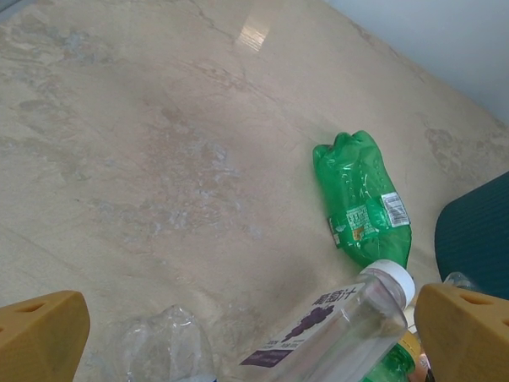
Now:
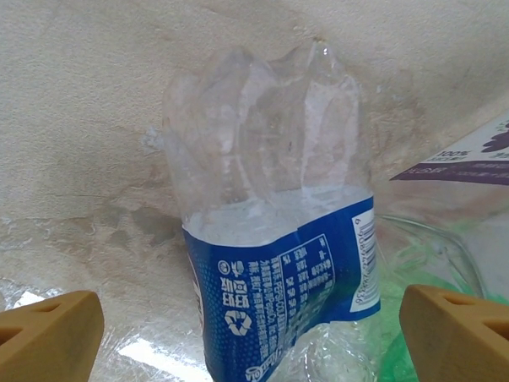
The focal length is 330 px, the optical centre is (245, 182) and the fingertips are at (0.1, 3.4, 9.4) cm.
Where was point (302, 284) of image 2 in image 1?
out of view
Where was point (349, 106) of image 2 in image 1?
[195, 333]
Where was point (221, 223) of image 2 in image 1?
out of view
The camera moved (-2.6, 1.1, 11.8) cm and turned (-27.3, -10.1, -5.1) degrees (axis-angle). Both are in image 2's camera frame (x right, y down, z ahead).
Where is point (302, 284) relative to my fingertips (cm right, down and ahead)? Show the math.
Match in image 1: out of view, so can't triangulate
Depth ~ 8.3 cm
Right of the camera = (x - centre x) * depth / focal length = (302 - 245) * 8.3 / 330 = 1.4 cm
Down from the camera = (y - centre y) * depth / focal length = (284 - 182) * 8.3 / 330 = 2.6 cm
Offset = (right, down, depth) - fingertips = (1.4, 2.6, 8.3) - (0.1, 3.4, 9.4) = (1.3, -0.8, -1.1) cm
Would closing now pinch that exact spot? maybe
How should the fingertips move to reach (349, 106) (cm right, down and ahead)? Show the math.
Match in image 1: (195, 333)
Lens distortion: small
Without the rotation = (195, 333) rotated by (27.3, 10.1, 5.1) degrees = (251, 164)
Disparity in x = 251 - 349 = -98 px
Pixels from centre = 251 - 245 = 6 px
Depth = (focal length * move right - pixels from centre * move ahead) / disparity = (330 * (-2.6) - 6 * 11.8) / (-98) = (-858 - 70.8) / (-98) = -928.8 / (-98) = 9.5 cm
Right of the camera = (x - centre x) * depth / focal length = (349 - 245) * 9.5 / 330 = 3.0 cm
Down from the camera = (y - centre y) * depth / focal length = (106 - 182) * 9.5 / 330 = -2.2 cm
Offset = (right, down, depth) - fingertips = (3.0, -2.2, 9.5) - (0.1, 3.4, 9.4) = (2.9, -5.6, 0.1) cm
Would closing now pinch that exact spot? no
